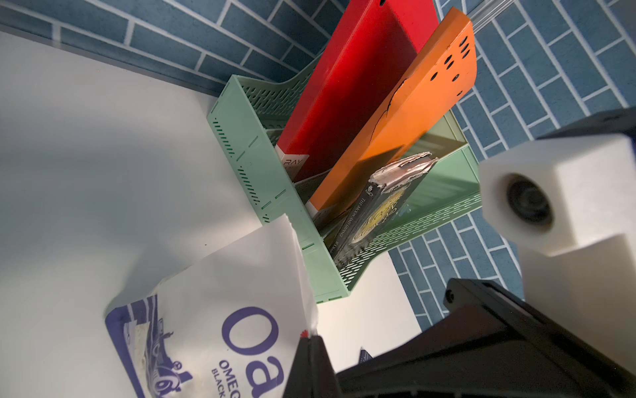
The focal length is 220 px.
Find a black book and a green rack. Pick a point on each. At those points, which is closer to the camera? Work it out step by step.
Black book: pixel (394, 181), depth: about 24.4 cm
Green rack: pixel (248, 116), depth: about 30.5 cm
Depths: 24.4 < 30.5
Closer to the camera: black book
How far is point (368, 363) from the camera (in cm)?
8.7
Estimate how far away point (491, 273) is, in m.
0.560
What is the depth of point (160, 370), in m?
0.154
